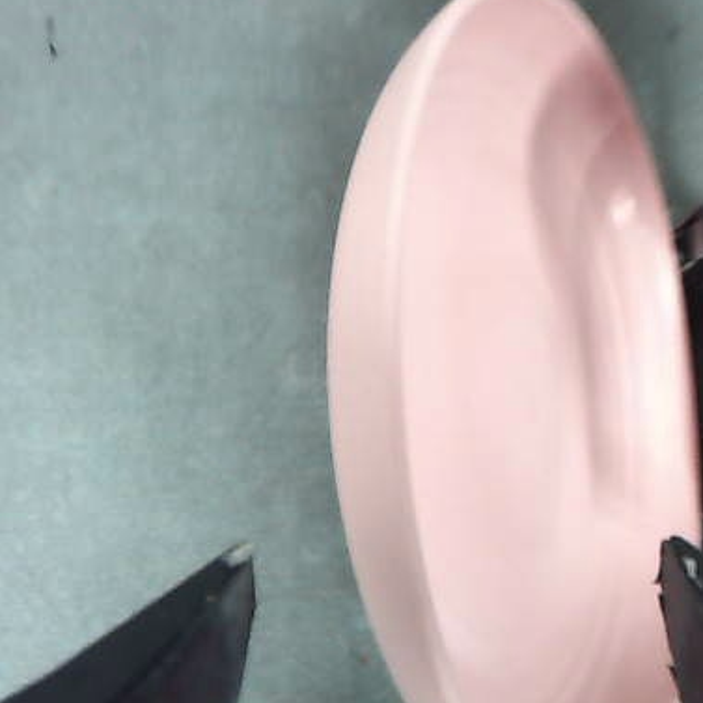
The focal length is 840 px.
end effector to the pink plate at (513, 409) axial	0.121 metres.
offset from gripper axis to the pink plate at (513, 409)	0.015 metres right, 0.027 metres down.
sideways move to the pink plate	0.015 metres right.
